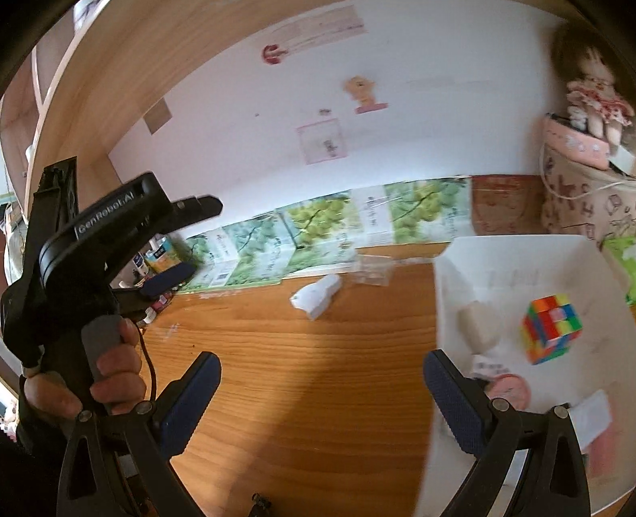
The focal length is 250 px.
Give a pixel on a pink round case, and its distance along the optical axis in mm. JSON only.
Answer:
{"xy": [511, 394], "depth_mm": 143}

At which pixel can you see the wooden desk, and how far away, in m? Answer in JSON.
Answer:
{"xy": [303, 384], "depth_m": 0.280}

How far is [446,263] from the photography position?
0.28m

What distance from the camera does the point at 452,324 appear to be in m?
0.27

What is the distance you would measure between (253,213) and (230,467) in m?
0.46

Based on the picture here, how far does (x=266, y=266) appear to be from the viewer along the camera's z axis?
0.52 metres

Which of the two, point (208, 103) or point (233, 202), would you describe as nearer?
point (208, 103)

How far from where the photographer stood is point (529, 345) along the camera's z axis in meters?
0.19

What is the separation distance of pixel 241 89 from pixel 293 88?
0.10 m

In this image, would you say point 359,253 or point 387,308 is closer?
point 387,308

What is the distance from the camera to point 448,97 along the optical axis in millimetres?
284

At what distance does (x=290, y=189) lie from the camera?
0.45 meters

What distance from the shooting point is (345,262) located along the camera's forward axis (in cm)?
44.1

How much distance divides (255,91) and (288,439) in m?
0.51

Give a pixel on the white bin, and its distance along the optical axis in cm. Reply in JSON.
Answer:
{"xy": [516, 255], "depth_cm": 24.2}

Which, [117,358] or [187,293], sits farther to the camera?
[187,293]

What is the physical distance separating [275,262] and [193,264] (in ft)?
1.00

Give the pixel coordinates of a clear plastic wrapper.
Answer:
(372, 271)

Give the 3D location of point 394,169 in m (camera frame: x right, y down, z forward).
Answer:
(0.128, -0.151, 0.386)

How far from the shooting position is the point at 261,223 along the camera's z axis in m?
0.51

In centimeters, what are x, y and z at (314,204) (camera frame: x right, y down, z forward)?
(-0.7, -10.3, 46.5)
